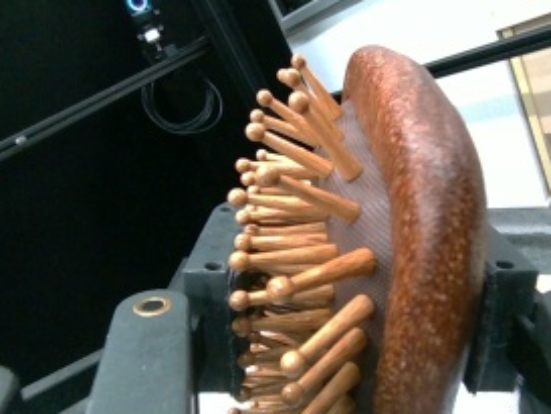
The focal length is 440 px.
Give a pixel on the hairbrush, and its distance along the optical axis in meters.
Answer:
(420, 243), 0.063 meters

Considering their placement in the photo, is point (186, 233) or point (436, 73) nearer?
point (436, 73)

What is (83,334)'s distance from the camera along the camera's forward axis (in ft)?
4.261

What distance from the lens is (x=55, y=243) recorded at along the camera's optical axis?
1.251 metres

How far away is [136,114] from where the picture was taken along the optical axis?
1408 millimetres

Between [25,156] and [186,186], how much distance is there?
0.489 m

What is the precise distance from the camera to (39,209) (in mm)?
1220

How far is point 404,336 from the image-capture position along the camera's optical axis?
0.210 feet

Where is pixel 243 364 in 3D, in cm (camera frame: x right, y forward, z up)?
(-0.6, 8.4, -3.0)

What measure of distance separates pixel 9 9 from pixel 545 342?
143.3 centimetres

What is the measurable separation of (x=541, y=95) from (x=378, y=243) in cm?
142.4

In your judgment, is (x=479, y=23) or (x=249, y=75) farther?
(x=249, y=75)

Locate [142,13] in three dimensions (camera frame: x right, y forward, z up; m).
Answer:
(-0.409, 1.370, 0.599)

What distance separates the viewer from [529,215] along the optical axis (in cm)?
144.2

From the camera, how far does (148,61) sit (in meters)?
1.421

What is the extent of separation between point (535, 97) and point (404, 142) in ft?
4.693

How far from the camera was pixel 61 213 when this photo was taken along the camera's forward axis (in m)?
1.260

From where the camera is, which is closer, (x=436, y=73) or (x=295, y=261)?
(x=295, y=261)
